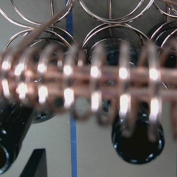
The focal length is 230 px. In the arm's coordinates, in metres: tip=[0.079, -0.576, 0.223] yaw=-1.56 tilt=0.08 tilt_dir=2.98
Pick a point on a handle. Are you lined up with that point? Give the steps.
Handle: pixel (107, 78)
Where the gripper would land: (102, 80)
Error right in the image ~ -0.002 m
Error up in the image ~ 0.055 m
Image right, in the arm's axes = (cos(yaw), sin(yaw)) = (cos(-1.56), sin(-1.56)) = (0.011, -1.000)
Image up, in the arm's axes = (-sin(yaw), cos(yaw)) = (1.000, 0.011)
Move = error right * image right + error up * image up = -0.002 * (0.011, -1.000) + 0.055 * (1.000, 0.011) = (0.055, 0.003) m
Goal = tip + move = (0.079, -0.576) + (0.055, 0.003) = (0.134, -0.573) m
Distance to move = sqrt(0.055**2 + 0.003**2) = 0.055 m
Lined up (within 0.02 m)? 0.055 >= 0.02, so no
